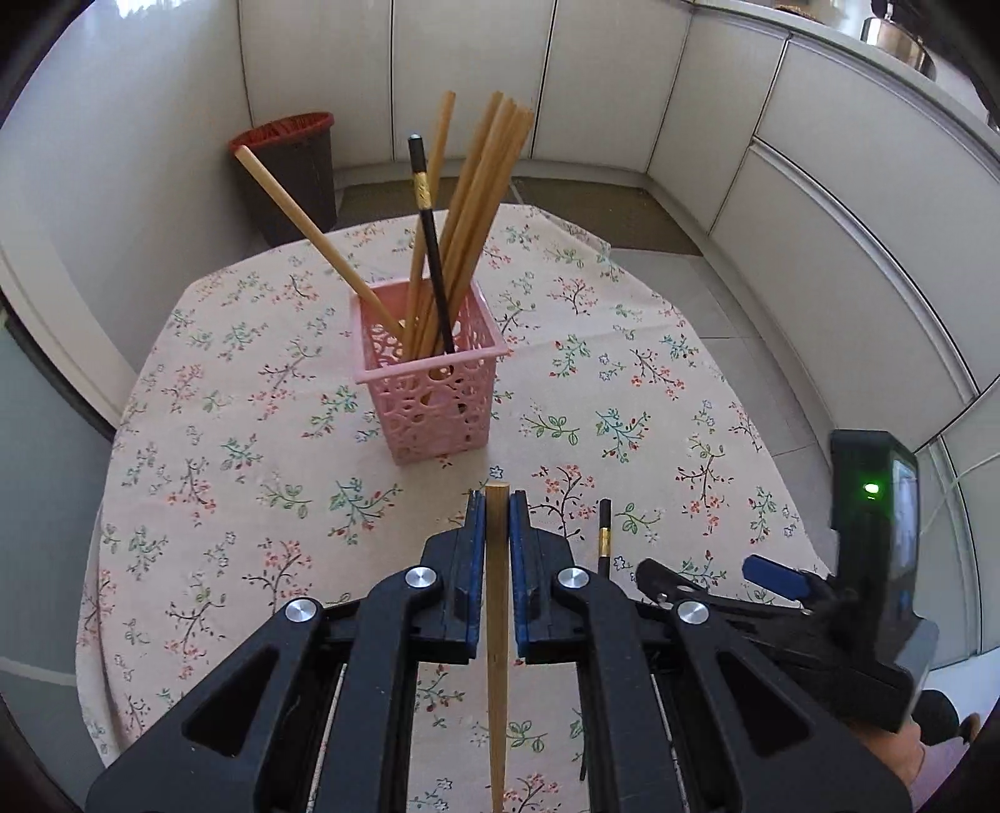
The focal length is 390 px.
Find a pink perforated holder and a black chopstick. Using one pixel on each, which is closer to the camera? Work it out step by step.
Pink perforated holder: pixel (432, 404), depth ≈ 21.7 cm
Black chopstick: pixel (418, 162), depth ≈ 16.5 cm
Compare the depths: 16.5 < 21.7
Closer to the camera: black chopstick
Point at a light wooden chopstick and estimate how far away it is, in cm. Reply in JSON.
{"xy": [244, 156], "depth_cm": 13.8}
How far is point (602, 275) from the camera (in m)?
0.395
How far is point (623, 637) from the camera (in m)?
0.058
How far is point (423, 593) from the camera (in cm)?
7.1
